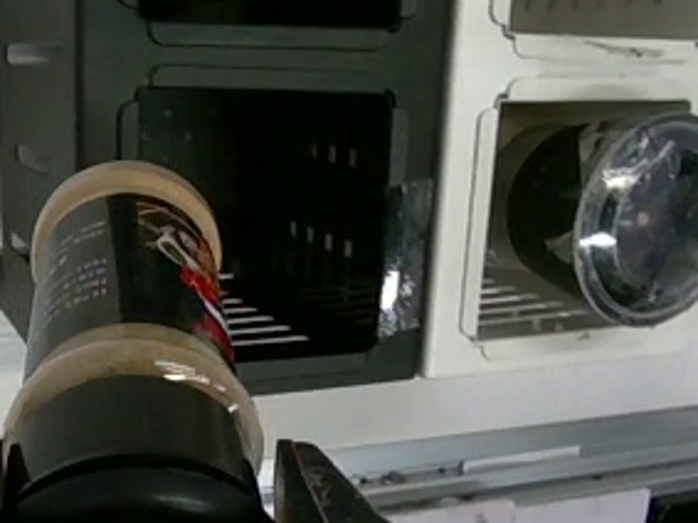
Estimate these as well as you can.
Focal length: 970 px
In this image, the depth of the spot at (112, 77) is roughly 240 mm.
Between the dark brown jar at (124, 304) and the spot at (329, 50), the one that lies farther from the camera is the spot at (329, 50).
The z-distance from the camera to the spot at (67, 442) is 118 mm.
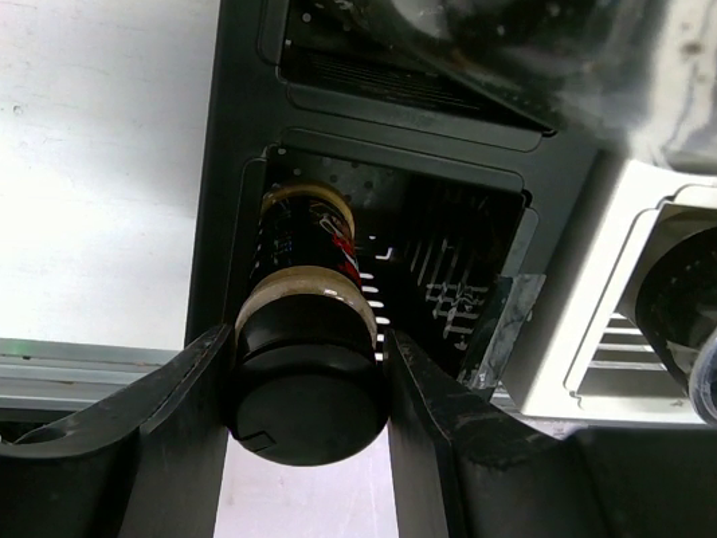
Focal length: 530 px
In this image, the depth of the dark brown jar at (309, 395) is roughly 119 mm.
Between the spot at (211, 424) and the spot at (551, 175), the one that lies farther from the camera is the spot at (551, 175).
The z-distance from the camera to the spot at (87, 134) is 248 mm.
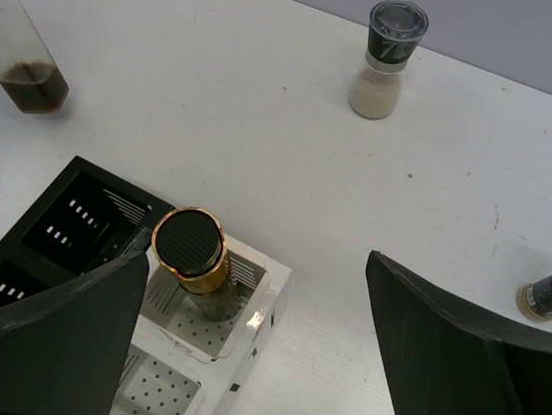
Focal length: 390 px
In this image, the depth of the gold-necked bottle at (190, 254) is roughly 233 mm.
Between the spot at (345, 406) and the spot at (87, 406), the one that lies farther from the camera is the spot at (345, 406).
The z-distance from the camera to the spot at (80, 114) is 527 mm.
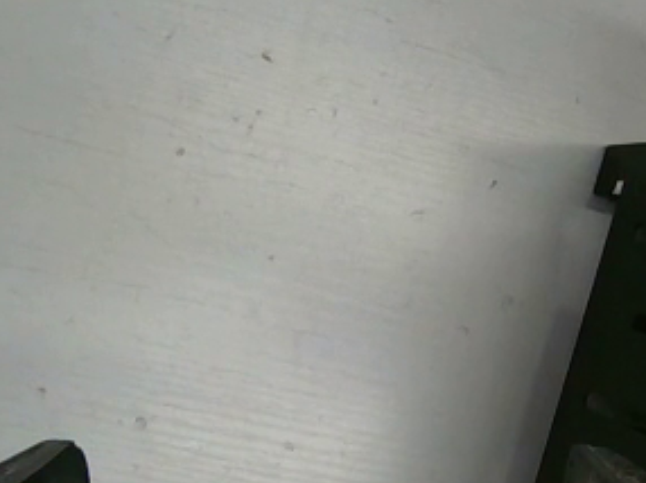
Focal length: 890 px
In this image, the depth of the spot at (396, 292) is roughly 328 mm.
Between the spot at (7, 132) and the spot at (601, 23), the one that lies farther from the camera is the spot at (601, 23).
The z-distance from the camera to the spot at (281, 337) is 318 mm.
